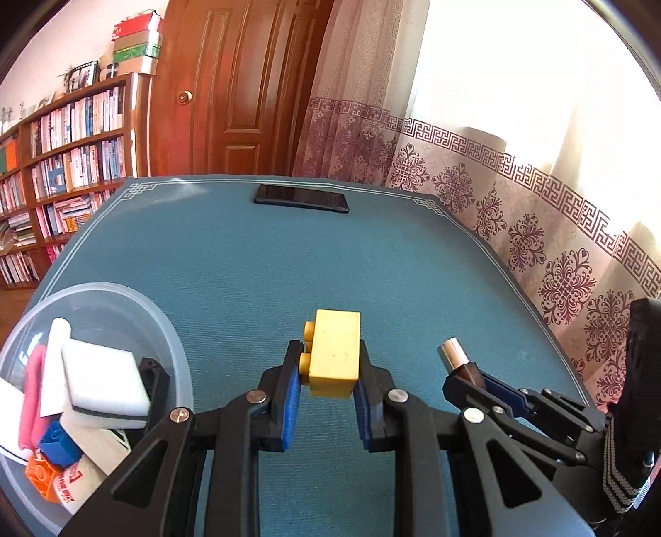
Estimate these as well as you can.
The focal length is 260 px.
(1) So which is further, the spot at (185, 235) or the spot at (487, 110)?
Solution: The spot at (487, 110)
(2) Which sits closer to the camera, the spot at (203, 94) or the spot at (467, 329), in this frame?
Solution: The spot at (467, 329)
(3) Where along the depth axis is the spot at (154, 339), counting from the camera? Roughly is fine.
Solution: 6 in
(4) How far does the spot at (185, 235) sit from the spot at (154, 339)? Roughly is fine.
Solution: 7 in
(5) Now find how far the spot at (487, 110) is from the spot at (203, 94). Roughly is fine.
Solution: 45 in
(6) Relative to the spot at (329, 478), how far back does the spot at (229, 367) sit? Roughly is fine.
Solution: 2 in
